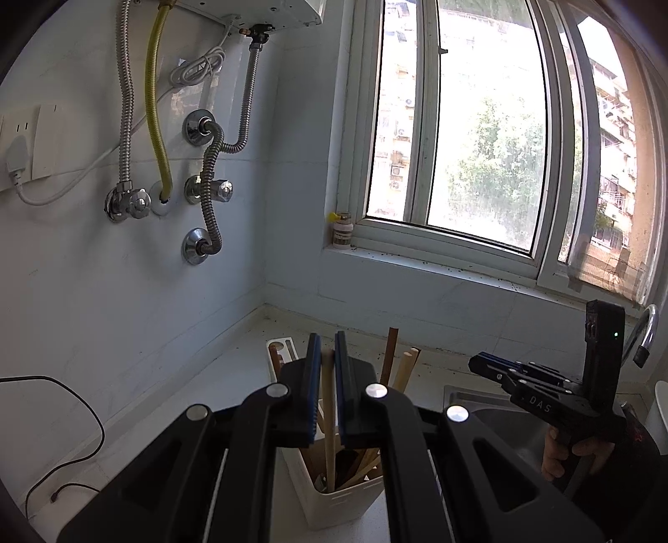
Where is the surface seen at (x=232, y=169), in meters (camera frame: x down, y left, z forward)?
(-0.213, 0.188, 0.436)

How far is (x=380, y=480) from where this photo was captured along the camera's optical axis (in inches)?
6.44

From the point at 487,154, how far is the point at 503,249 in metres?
0.225

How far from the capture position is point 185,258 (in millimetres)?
385

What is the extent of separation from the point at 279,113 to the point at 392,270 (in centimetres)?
43.3

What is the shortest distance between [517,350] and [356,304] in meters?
0.405

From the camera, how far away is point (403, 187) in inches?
21.91

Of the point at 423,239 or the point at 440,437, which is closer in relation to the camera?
the point at 440,437

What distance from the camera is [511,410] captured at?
402mm

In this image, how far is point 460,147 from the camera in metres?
0.486

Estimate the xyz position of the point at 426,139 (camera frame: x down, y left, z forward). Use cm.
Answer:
(-32.5, -22.1, 49.9)

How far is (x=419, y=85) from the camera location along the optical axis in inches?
17.65

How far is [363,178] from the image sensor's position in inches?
21.63

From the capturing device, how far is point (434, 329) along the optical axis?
0.527 m

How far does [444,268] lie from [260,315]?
0.463 meters

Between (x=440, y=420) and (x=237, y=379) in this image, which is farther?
(x=237, y=379)

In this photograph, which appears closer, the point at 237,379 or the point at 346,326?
the point at 237,379

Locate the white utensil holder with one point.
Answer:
(334, 508)

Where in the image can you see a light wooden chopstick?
(330, 439)
